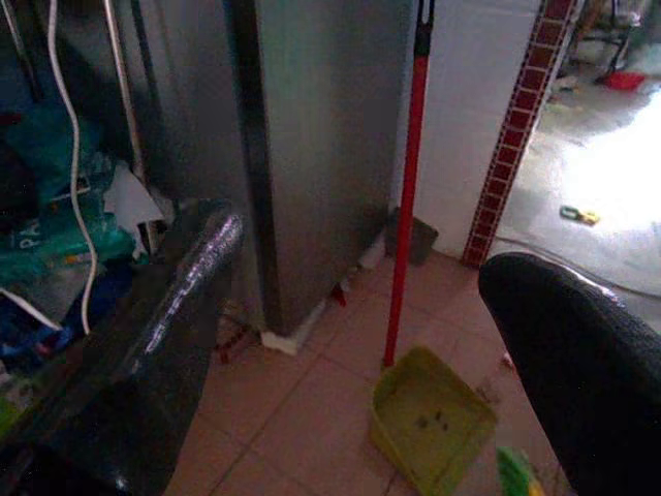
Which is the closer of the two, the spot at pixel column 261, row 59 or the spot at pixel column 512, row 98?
the spot at pixel column 261, row 59
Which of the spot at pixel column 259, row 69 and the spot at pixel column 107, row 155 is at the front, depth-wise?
the spot at pixel column 259, row 69
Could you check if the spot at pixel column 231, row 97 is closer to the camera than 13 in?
nope
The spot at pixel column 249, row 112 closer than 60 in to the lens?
yep
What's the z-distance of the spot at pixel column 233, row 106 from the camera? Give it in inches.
roughly 27.3 in
